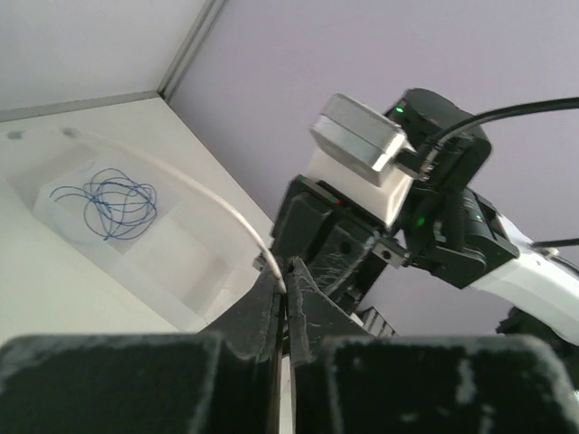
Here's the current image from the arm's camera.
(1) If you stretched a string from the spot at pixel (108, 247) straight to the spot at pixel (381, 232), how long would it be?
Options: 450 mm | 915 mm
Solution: 450 mm
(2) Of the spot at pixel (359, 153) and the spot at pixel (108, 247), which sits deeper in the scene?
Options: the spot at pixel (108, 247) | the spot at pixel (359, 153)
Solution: the spot at pixel (108, 247)
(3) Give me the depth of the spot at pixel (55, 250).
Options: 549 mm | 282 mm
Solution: 549 mm
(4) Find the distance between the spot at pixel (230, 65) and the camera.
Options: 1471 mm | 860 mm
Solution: 860 mm
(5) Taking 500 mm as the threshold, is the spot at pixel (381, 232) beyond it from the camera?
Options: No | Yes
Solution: No
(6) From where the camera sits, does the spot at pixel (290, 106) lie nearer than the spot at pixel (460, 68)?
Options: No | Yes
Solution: No
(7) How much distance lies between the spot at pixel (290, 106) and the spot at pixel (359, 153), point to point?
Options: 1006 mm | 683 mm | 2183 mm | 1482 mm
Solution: 683 mm
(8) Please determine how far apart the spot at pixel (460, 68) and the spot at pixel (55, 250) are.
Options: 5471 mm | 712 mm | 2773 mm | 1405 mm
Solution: 712 mm
